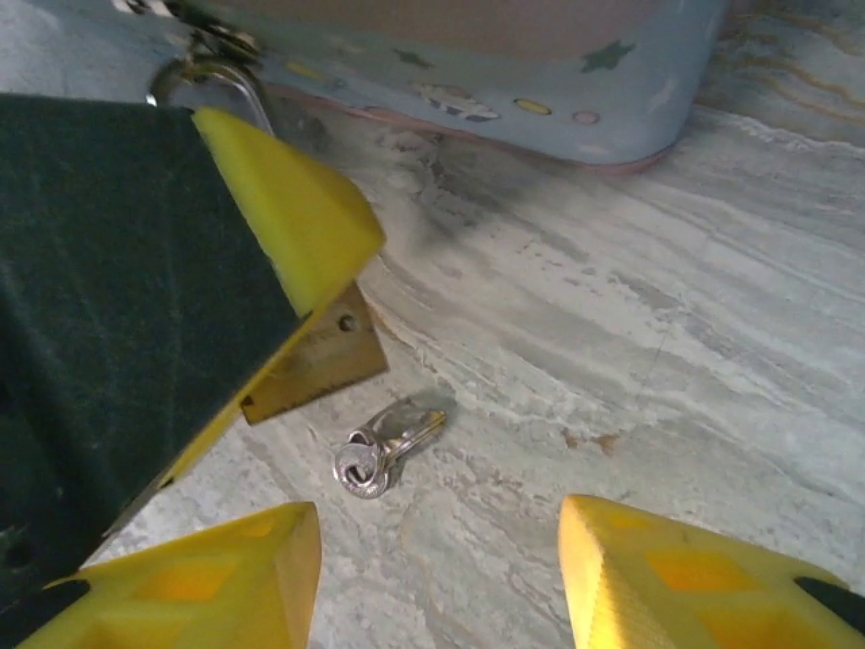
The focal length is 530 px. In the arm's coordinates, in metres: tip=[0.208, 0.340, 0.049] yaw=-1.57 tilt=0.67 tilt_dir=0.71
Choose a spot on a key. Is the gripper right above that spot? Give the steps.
Key: pixel (385, 446)
Where the gripper would land: (504, 483)
Offset right in the picture ≈ -0.032 m
Offset up in the picture ≈ 0.006 m
Picture right, in the arm's axes = (cos(yaw), sin(yaw)) = (cos(-1.57), sin(-1.57)) = (0.001, -1.000)
Picture up, in the arm's axes = (-sin(yaw), cos(yaw)) = (1.000, 0.001)
Move = offset right × picture right + offset up × picture up = -0.032 × (0.001, -1.000) + 0.006 × (1.000, 0.001) = (0.006, 0.032) m
Target = tip + move = (0.208, 0.340) + (0.006, 0.032) = (0.214, 0.372) m
Length of the move = √(0.006² + 0.032²) = 0.033 m
Lined up (within 0.02 m)? 0.033 ≥ 0.02, so no
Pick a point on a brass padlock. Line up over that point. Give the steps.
Brass padlock: pixel (314, 358)
Where the gripper would land: (504, 483)
Offset right in the picture ≈ -0.023 m
Offset up in the picture ≈ 0.029 m
Picture right, in the arm's axes = (cos(yaw), sin(yaw)) = (cos(-1.57), sin(-1.57)) = (0.001, -1.000)
Picture up, in the arm's axes = (-sin(yaw), cos(yaw)) = (1.000, 0.001)
Move = offset right × picture right + offset up × picture up = -0.023 × (0.001, -1.000) + 0.029 × (1.000, 0.001) = (0.029, 0.023) m
Target = tip + move = (0.208, 0.340) + (0.029, 0.023) = (0.237, 0.363) m
Length of the move = √(0.029² + 0.023²) = 0.037 m
Lined up to begin with (within 0.02 m)? 0.037 ≥ 0.02, so no
